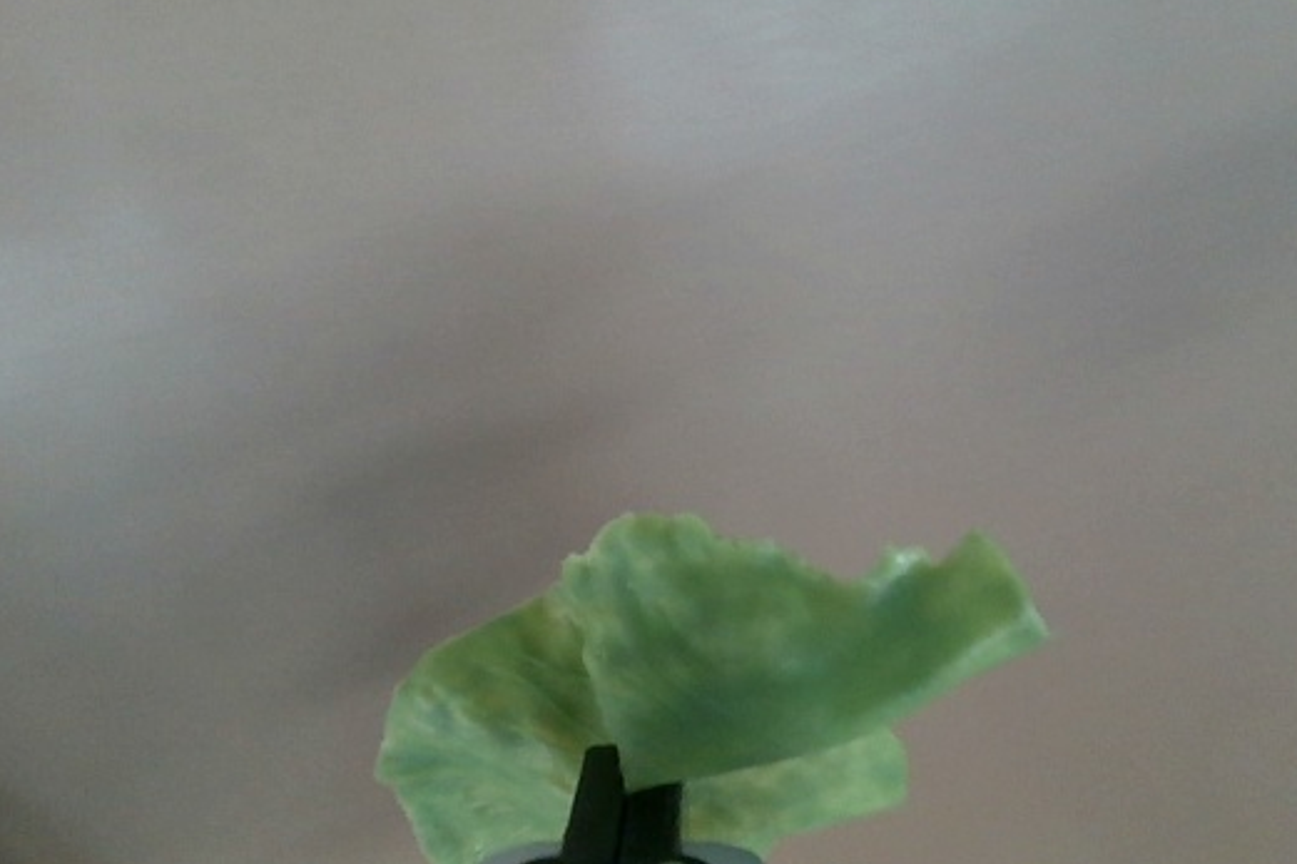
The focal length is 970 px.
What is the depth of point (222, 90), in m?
0.408
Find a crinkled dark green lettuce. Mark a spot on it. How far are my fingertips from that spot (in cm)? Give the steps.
Where the fingertips would meet: pixel (634, 793), depth ≈ 16.4 cm
Crinkled dark green lettuce: pixel (745, 676), depth ≈ 14.9 cm
Ahead = object depth - fingertip depth = 14.9 - 16.4 = -1.5 cm
Right of the fingertips ≈ 1.8 cm
Down from the fingertips ≈ -2.4 cm
Straight-line distance = √(ahead² + right² + down²) = √((-1.5)² + 1.8² + (-2.4)²) = 3.4 cm
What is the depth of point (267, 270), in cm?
43.2
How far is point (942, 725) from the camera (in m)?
0.518
